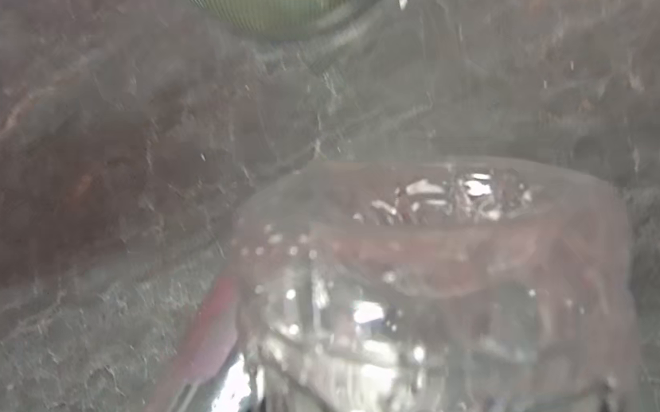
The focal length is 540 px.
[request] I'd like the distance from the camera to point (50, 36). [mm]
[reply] 501 mm
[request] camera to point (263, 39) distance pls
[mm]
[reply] 379 mm
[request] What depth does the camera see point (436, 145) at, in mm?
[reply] 311 mm
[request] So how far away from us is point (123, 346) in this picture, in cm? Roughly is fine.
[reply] 39 cm
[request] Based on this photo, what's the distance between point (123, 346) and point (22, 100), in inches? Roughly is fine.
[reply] 9 in
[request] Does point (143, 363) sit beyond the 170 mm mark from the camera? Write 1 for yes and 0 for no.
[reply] 1
